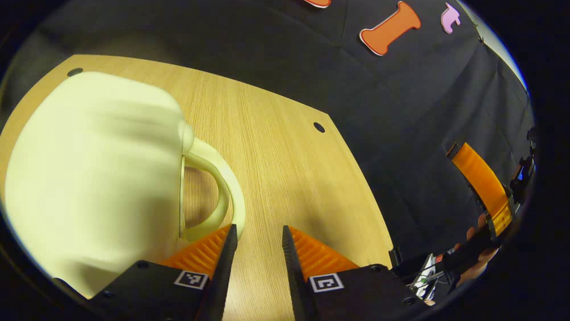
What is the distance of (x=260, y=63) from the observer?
514mm

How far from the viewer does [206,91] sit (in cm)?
50.4

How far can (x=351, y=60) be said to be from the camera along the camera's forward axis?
53.9cm

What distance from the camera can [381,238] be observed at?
52.6cm

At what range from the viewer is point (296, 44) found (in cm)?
45.0

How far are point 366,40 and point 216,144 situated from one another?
0.617 meters

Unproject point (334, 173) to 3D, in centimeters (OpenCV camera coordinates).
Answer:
(16.7, 5.1, 59.8)

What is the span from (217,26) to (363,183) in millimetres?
792

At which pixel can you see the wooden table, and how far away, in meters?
(292, 170), 0.499 meters

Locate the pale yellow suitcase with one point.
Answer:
[93, 182]

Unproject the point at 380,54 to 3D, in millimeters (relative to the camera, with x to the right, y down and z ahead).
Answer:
(377, -437, 508)

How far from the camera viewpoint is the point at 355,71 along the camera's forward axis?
1.952 ft

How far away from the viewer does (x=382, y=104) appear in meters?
0.832

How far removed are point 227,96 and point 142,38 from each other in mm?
380

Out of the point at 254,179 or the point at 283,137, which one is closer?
the point at 254,179

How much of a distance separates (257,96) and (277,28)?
305 mm

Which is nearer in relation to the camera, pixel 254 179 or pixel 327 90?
pixel 254 179

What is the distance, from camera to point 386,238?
1.781 feet

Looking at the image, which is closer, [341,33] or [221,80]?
[341,33]
